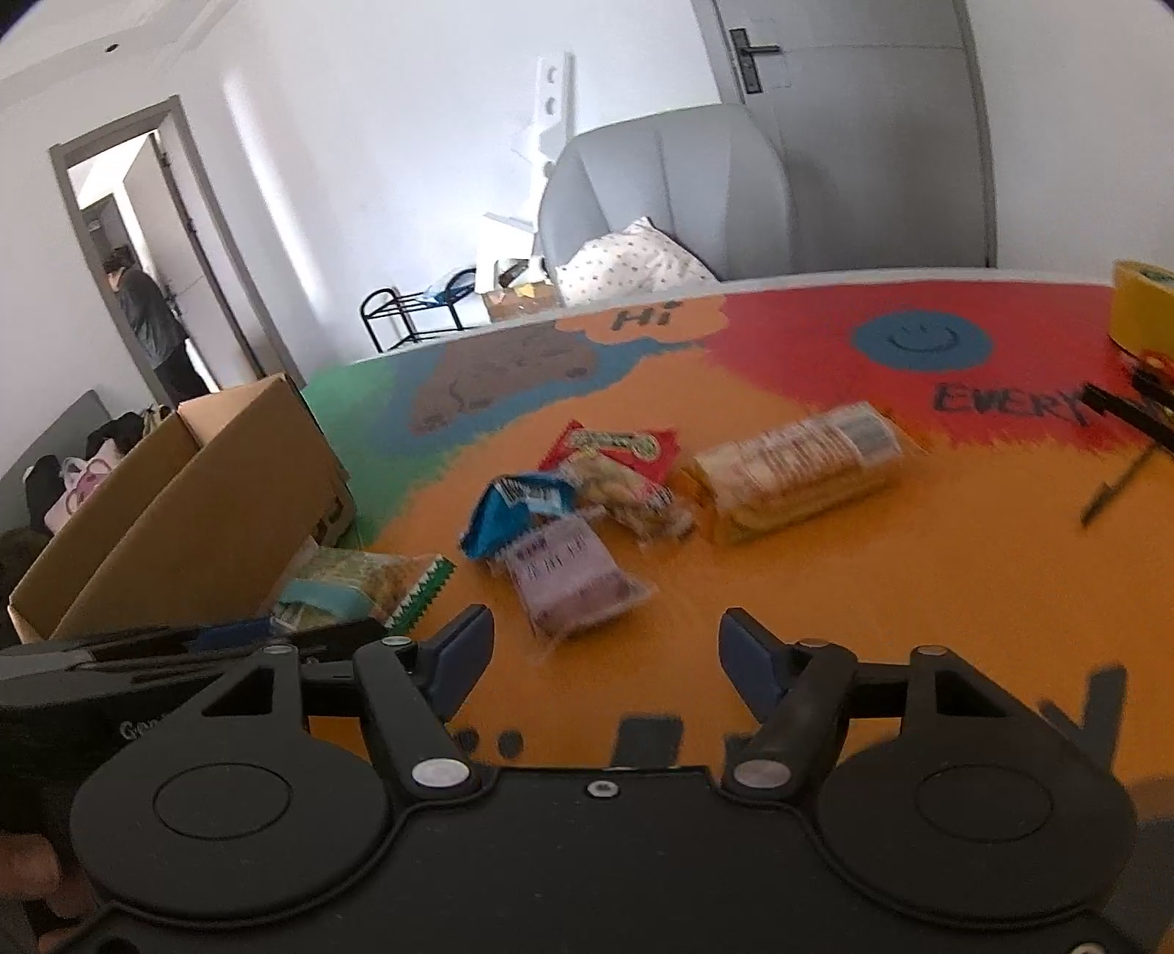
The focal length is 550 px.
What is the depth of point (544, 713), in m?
0.181
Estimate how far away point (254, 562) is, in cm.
23.3
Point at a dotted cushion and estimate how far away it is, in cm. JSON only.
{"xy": [632, 265], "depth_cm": 89.6}
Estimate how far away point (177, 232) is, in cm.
211.0
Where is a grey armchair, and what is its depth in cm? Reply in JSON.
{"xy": [661, 184], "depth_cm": 92.1}
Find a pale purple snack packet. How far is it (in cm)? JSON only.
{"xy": [573, 580], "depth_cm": 19.5}
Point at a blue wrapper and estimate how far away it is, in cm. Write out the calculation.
Pixel: (518, 507)
Edge pixels: (459, 538), (563, 479)
Size in pixels = √((563 - 459)² + (538 - 479)²) = 120 px
Physical size ≈ 5.4 cm
Depth = focal length × physical size / size in pixels = 550 × 5.4 / 120 = 24.8 cm
